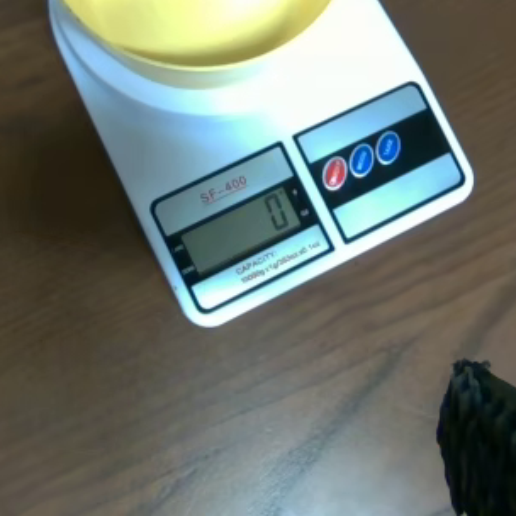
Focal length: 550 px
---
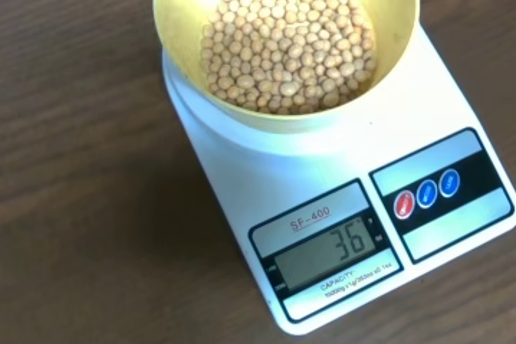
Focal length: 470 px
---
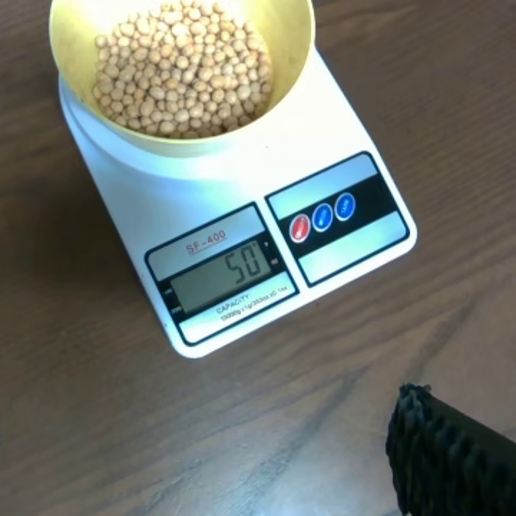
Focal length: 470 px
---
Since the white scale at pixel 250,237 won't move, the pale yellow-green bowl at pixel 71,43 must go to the right in the image to meet it.
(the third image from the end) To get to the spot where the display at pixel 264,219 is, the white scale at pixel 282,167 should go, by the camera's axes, 0.009 metres to the left, 0.024 metres down and 0.004 metres back.
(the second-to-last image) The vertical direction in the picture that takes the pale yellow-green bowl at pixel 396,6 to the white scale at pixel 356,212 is down.
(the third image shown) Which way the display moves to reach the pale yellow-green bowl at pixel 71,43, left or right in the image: left.
